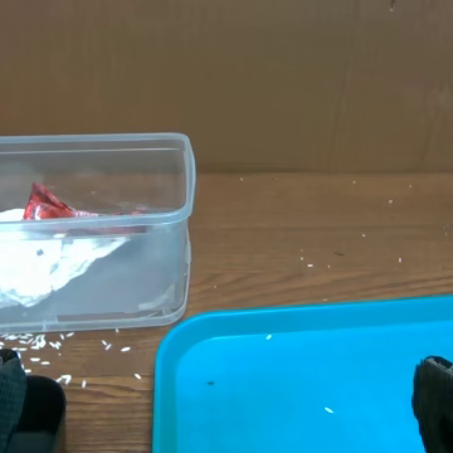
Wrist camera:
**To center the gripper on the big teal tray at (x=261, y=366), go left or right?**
Right

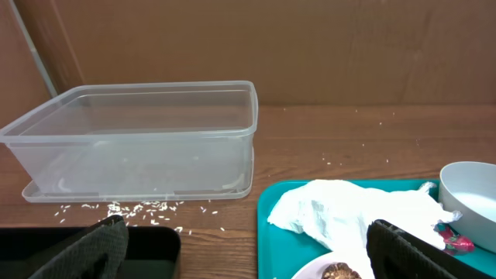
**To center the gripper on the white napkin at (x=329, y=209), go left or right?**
Right

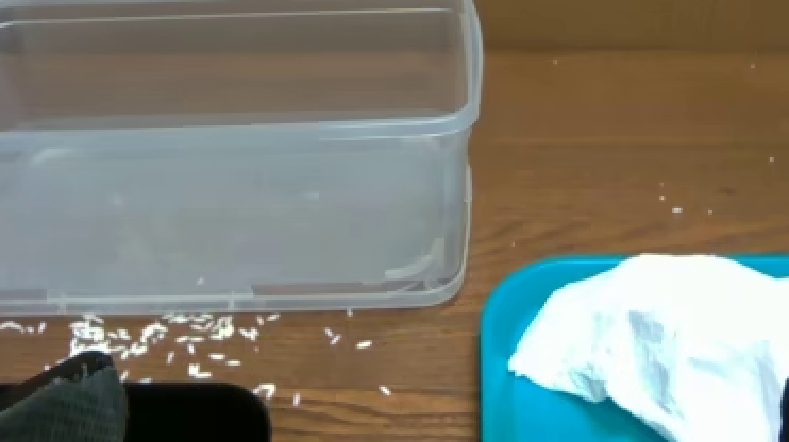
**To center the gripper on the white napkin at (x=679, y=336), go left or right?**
Right

